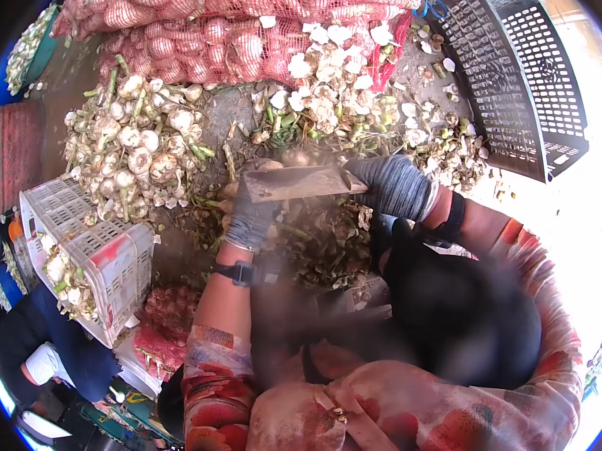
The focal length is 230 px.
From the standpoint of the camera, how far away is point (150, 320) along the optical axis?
0.610 meters

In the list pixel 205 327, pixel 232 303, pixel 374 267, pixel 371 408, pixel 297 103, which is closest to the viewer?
pixel 371 408

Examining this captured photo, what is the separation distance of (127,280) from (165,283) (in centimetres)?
16.0

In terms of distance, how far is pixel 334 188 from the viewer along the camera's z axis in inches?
11.74

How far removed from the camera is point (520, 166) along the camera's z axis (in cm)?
30.9

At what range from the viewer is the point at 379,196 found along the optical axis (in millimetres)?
297

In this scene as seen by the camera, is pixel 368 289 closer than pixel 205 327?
No

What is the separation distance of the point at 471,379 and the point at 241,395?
395 mm

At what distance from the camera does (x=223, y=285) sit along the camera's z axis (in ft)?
1.013

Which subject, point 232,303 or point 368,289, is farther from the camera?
point 368,289

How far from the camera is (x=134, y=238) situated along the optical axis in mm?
502

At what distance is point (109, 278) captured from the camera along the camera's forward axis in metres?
0.405

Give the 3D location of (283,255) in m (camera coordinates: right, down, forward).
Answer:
(-0.040, 0.069, 0.531)

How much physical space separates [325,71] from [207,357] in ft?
1.631

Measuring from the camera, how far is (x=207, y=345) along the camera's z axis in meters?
0.259

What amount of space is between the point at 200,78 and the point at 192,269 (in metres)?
0.510

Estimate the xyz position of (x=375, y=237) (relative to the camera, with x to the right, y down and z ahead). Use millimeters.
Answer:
(162, 25, 484)

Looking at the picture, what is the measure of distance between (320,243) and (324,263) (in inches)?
2.41

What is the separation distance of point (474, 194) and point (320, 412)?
59.4 centimetres

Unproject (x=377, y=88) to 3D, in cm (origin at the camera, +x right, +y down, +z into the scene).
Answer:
(14.6, -26.9, 37.7)

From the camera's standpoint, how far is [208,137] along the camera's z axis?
0.487m

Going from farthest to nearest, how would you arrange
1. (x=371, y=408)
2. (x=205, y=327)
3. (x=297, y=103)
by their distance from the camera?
(x=297, y=103)
(x=205, y=327)
(x=371, y=408)

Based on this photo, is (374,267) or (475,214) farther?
(374,267)
